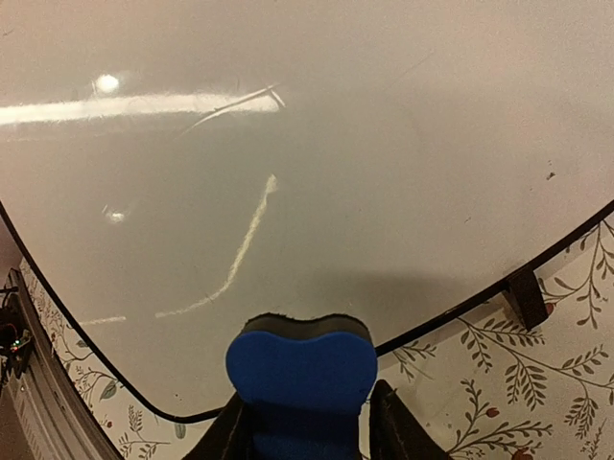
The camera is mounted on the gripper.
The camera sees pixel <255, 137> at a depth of 12.7 cm.
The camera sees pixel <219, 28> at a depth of 11.4 cm.
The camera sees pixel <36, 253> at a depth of 13.4 cm.
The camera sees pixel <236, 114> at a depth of 12.4 cm.
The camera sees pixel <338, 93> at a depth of 12.2 cm.
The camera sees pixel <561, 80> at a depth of 11.3 cm.
